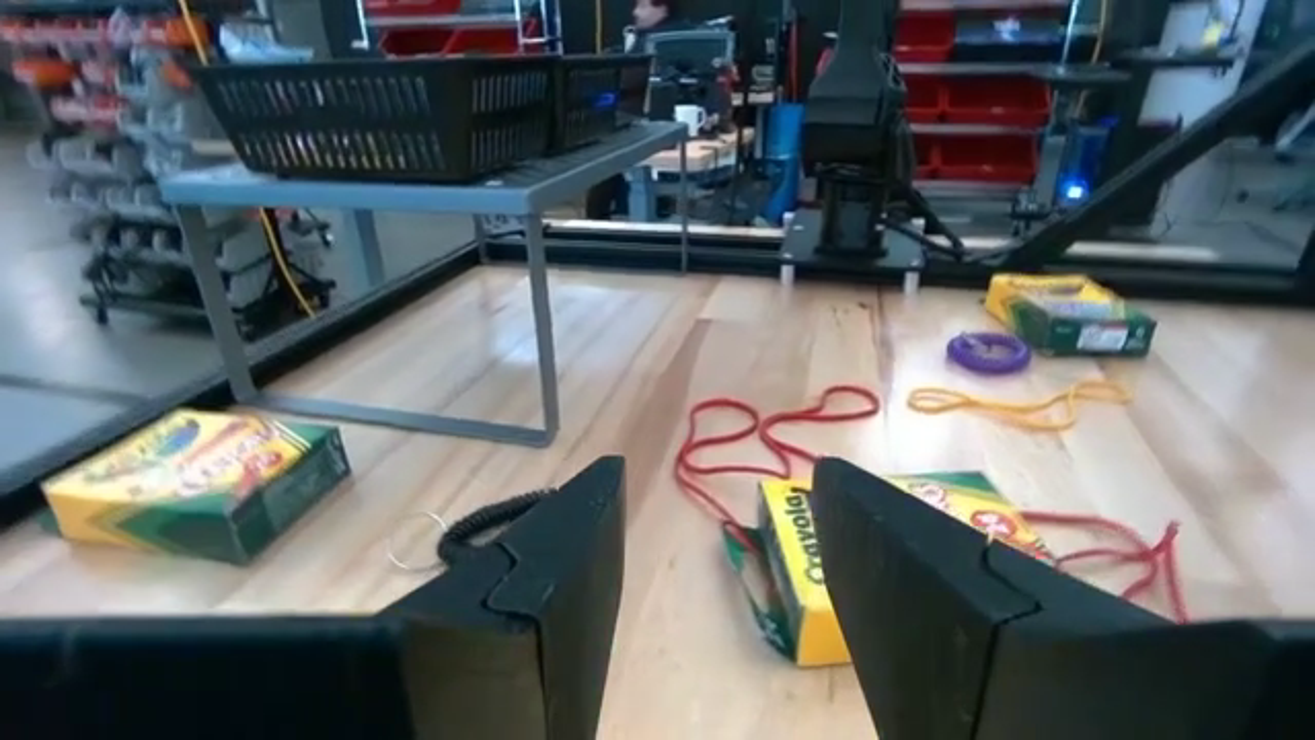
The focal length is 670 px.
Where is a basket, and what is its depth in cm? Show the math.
Position in the image: (362, 120)
Endpoints: (222, 125), (548, 117)
Apparent size = √((548 − 222)² + (125 − 117)²) = 326 px
Actual size ≈ 15.7 cm
Distance from the camera = focal length × actual size / apparent size = 670 × 15.7 / 326 = 32.3 cm
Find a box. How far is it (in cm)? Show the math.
Position in the image: (198, 490)
Endpoints: (75, 465), (317, 500)
Apparent size = √((317 − 75)² + (500 − 465)²) = 245 px
Actual size ≈ 10.7 cm
Distance from the camera = focal length × actual size / apparent size = 670 × 10.7 / 245 = 29.3 cm
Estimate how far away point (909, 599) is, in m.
0.073
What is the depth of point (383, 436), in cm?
37.2
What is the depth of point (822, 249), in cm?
59.9
